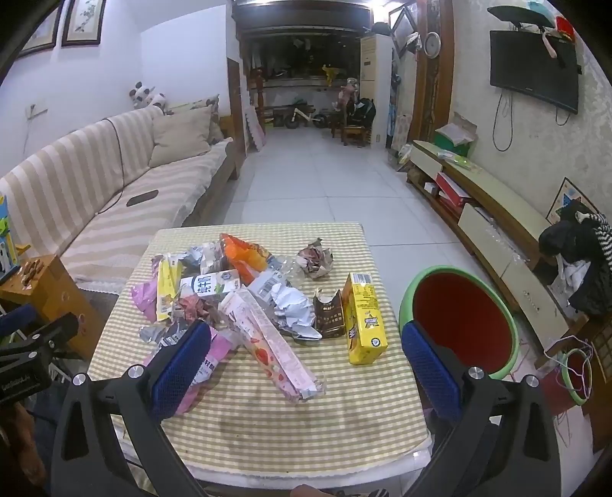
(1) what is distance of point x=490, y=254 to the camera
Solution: About 98.6 cm
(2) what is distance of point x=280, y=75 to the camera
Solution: About 333.8 cm
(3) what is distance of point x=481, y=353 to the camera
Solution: About 36.5 cm
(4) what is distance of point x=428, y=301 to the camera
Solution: About 43.9 cm
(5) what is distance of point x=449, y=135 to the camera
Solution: About 146.7 cm
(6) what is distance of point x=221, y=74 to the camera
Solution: About 142.9 cm
